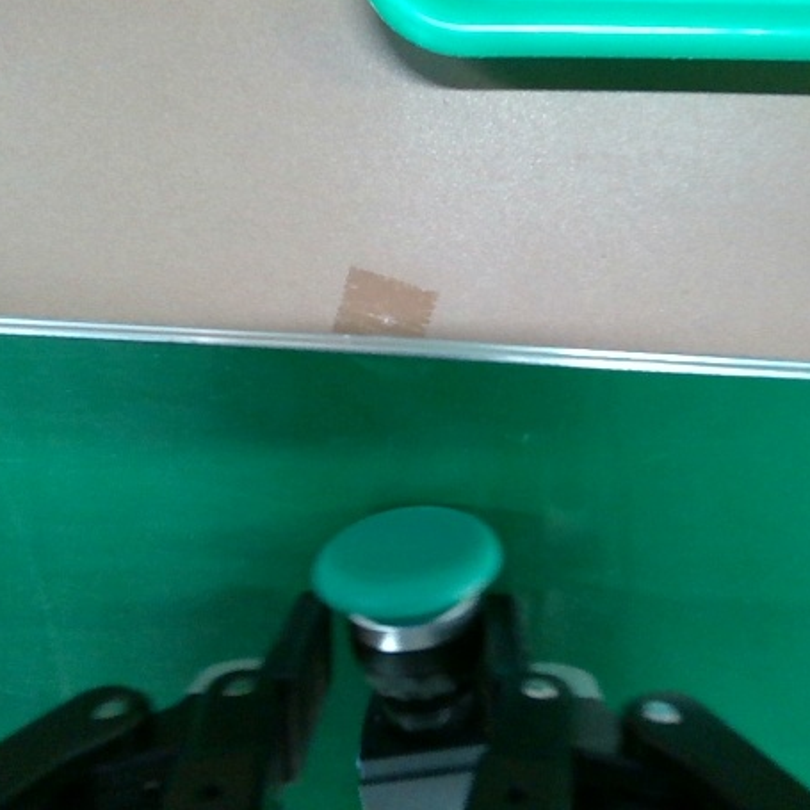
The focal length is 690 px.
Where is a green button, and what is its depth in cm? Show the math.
Position in the image: (405, 565)
Opposite edges: (314, 566), (501, 566)
Apparent size = 501 - 314 = 187 px
True size ≈ 3.9 cm
Depth = focal length · true size / apparent size = 690 · 3.9 / 187 = 14.4 cm
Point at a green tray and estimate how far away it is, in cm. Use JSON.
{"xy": [705, 8], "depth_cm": 19.4}
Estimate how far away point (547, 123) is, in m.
0.210
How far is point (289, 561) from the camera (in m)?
0.163
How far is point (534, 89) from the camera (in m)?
0.209
